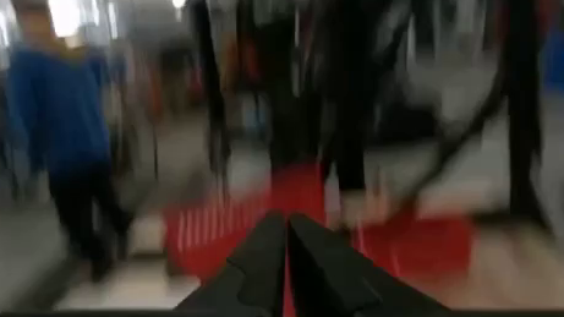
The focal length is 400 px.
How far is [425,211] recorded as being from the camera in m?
0.727

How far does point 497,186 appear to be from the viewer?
30.49 inches

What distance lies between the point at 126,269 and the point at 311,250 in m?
0.717

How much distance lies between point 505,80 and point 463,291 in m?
0.321

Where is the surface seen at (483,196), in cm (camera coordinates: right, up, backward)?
(36.3, -6.9, -74.5)

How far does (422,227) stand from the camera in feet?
2.219

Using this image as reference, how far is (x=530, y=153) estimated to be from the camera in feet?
2.076

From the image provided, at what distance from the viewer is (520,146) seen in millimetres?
635

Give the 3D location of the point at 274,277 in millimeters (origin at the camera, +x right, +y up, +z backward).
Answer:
(-1, -20, -68)

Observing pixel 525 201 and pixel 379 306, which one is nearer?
pixel 379 306

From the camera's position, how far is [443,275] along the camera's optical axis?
0.556m

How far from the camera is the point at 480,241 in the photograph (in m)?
0.616

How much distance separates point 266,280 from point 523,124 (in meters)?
0.673

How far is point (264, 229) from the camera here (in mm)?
89

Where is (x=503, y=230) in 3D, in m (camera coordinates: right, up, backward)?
(0.338, -0.111, -0.634)

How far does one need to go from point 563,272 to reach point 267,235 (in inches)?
22.71

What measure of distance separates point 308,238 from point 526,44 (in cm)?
64.3

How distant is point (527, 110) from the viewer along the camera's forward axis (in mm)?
621

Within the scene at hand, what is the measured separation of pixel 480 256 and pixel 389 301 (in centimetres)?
59.7
